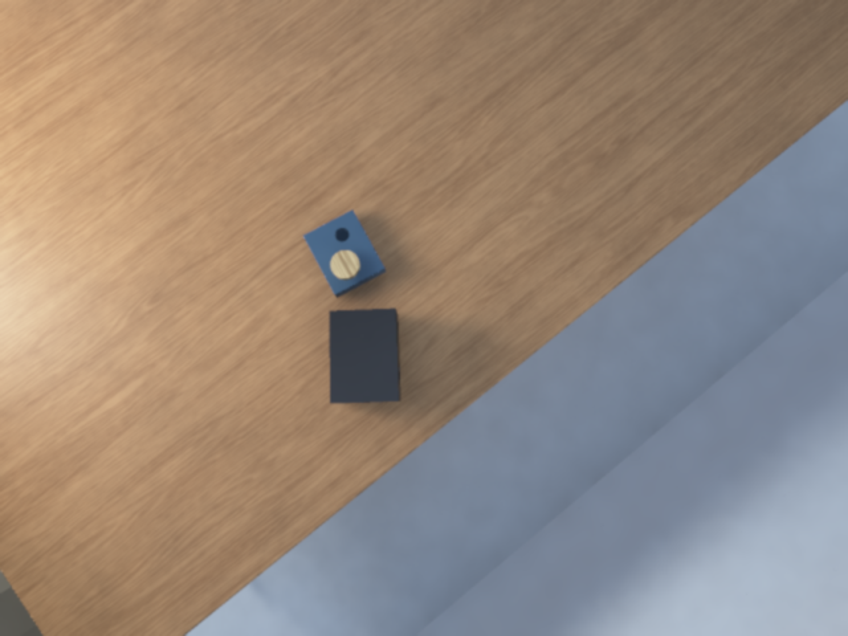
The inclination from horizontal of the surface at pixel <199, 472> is 0°.
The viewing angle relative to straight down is 8°.
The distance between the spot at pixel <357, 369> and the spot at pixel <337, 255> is 118 mm.
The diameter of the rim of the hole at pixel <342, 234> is 15 mm.
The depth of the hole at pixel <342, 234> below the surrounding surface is 11 mm.
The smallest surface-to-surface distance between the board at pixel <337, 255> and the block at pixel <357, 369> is 20 mm.
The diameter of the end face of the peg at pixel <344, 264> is 28 mm.
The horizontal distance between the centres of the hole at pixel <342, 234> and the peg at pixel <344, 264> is 33 mm.
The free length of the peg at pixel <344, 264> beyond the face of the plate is 8 mm.
